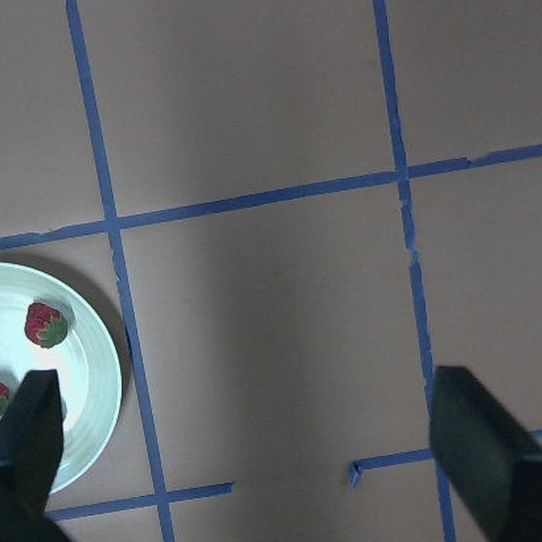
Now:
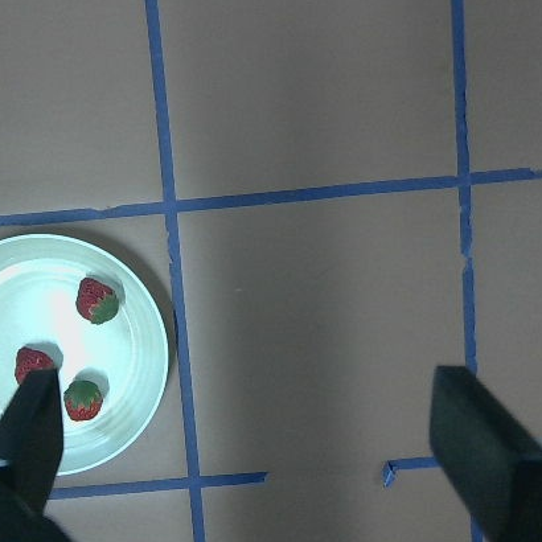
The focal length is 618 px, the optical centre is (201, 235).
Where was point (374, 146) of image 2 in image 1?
[310, 147]
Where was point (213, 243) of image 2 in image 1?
[158, 258]
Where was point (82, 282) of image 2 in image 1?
[30, 307]
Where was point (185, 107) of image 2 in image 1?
[118, 124]
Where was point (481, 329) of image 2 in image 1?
[434, 322]
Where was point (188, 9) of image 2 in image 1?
[112, 27]
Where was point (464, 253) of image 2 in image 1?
[409, 247]
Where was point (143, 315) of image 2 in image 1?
[94, 335]
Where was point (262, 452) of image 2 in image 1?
[226, 463]
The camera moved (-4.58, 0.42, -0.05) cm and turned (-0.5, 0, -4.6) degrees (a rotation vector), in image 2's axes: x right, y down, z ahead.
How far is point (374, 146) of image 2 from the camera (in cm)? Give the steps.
Match in image 1: (310, 147)
Lens distortion: small
With the camera's turn undone = (310, 147) rotated by (0.5, 0, 4.6) degrees = (317, 151)
Parallax in x = 317 - 374 = -57 px
Pixels from centre = 317 - 201 = 116 px
Depth = (focal length · move right - pixels from centre · move ahead) / parallax = (618 · (-4.58) - 116 · (-0.05)) / (-57) = (-2830.44 - (-5.8)) / (-57) = -2824.64 / (-57) = 49.6 cm
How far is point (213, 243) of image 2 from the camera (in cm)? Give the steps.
Match in image 1: (158, 258)
Lens distortion: small
With the camera's turn undone = (158, 258) rotated by (0.5, 0, 4.6) degrees = (157, 249)
Parallax in x = 157 - 213 = -56 px
Pixels from centre = 157 - 201 = -44 px
Depth = (focal length · move right - pixels from centre · move ahead) / parallax = (618 · (-4.58) - (-44) · (-0.05)) / (-56) = (-2830.44 - 2.2) / (-56) = -2832.64 / (-56) = 50.6 cm
